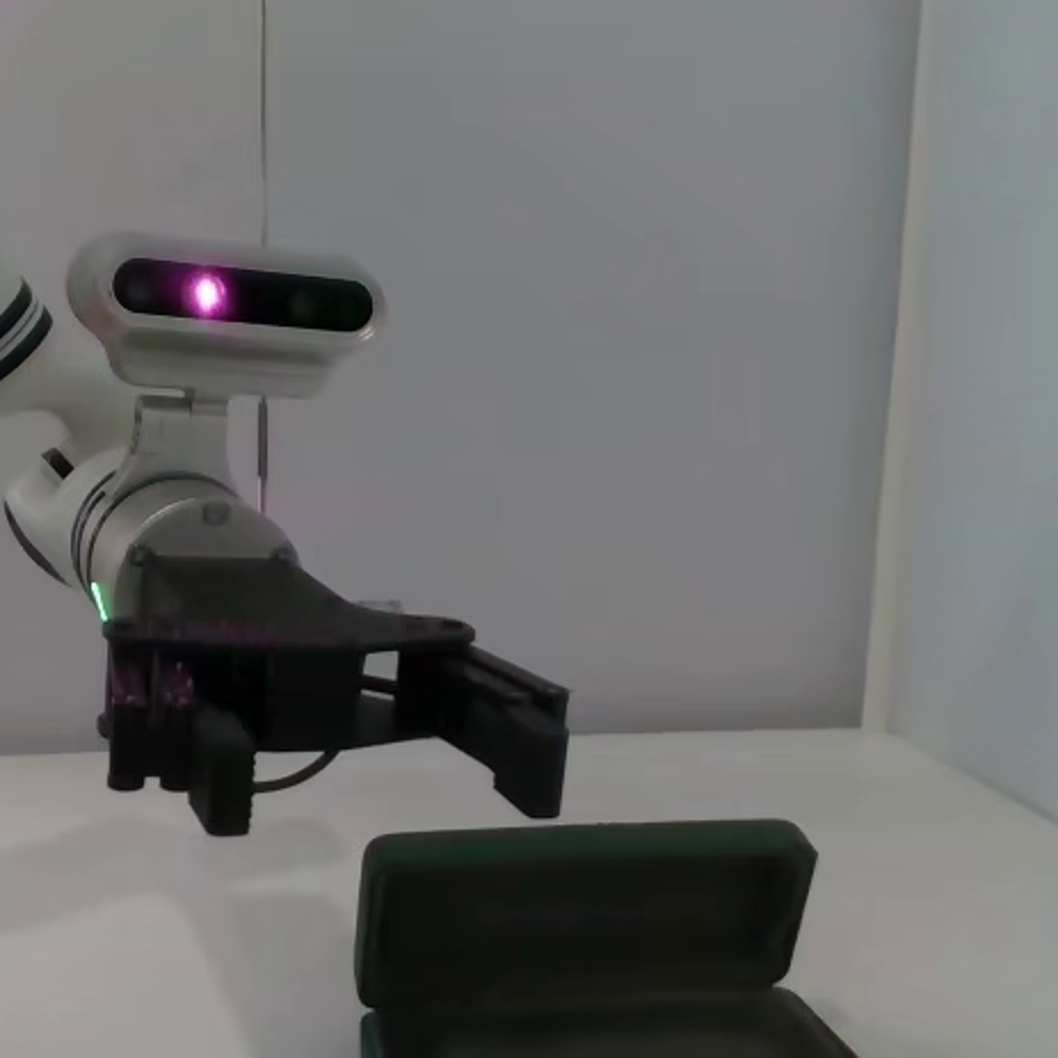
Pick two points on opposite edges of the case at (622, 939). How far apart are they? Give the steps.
Real size ≈ 17.1 cm
Opposite edges: (357, 939), (796, 939)
Apparent size = 796 - 357 = 439 px
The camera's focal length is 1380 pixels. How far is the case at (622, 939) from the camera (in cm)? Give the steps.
Depth = focal length × real size / apparent size = 1380 × 17.1 / 439 = 53.8 cm
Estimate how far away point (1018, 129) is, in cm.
75.0
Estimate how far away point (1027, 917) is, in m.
0.623
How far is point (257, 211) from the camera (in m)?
0.770
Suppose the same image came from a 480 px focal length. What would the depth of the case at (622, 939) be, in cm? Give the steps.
Depth = focal length × real size / apparent size = 480 × 17.1 / 439 = 18.7 cm
